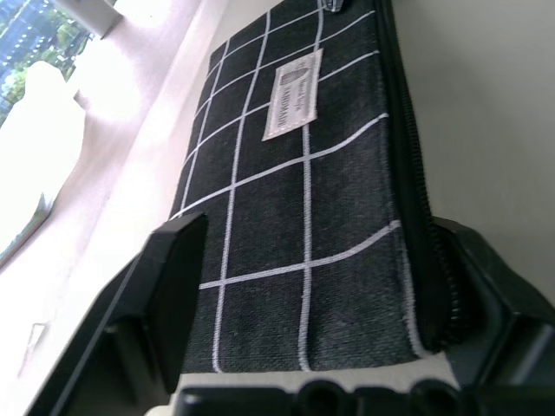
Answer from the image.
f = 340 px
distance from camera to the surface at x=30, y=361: 23 cm.
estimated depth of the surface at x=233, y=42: 22 cm.
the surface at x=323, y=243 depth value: 11 cm.
